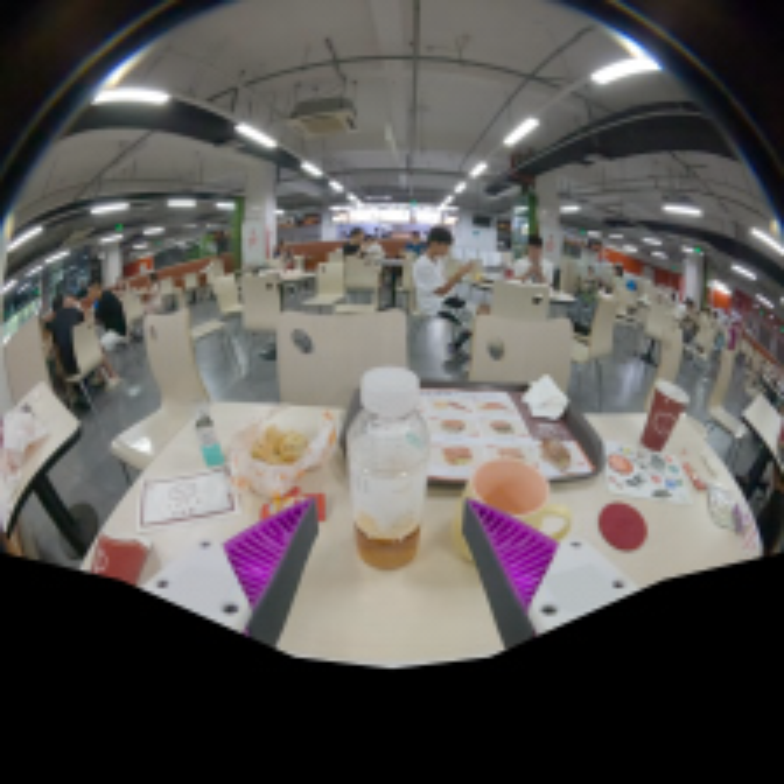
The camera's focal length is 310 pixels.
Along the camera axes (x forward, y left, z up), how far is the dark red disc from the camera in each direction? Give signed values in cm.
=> (29.1, -31.0, -18.4)
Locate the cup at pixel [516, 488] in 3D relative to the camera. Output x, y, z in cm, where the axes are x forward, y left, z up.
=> (30.8, -13.7, -10.8)
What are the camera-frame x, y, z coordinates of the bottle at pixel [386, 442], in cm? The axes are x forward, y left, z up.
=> (21.5, 0.4, -3.7)
